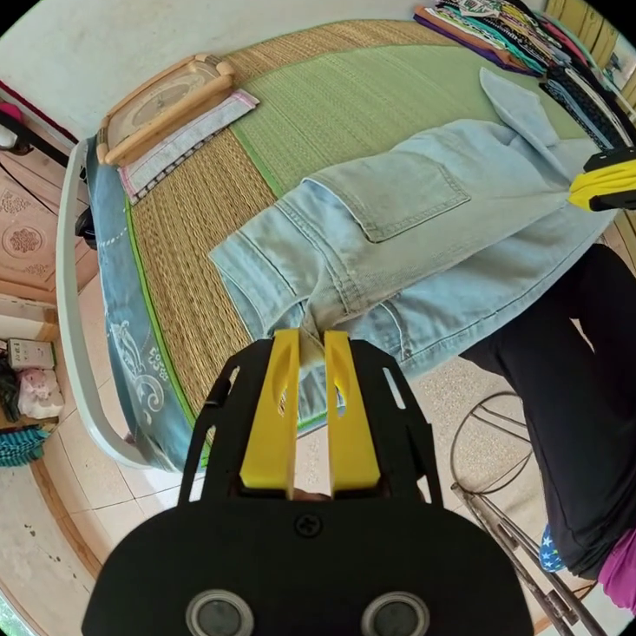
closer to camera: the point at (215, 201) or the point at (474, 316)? the point at (474, 316)
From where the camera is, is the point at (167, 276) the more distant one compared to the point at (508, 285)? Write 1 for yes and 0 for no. 1
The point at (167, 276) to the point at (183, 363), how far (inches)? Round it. 8 inches
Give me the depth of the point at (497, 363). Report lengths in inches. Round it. 21 inches
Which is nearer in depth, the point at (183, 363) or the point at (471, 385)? the point at (183, 363)
